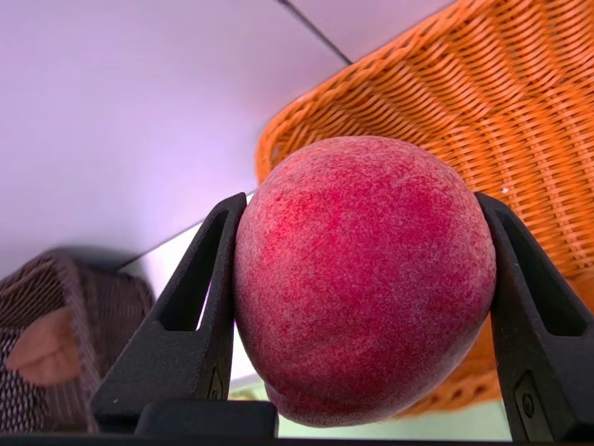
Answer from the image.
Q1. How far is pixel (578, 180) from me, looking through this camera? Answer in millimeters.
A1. 238

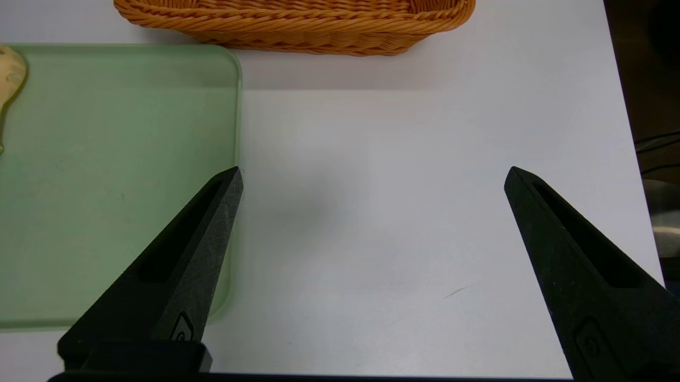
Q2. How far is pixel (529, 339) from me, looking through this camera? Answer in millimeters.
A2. 311

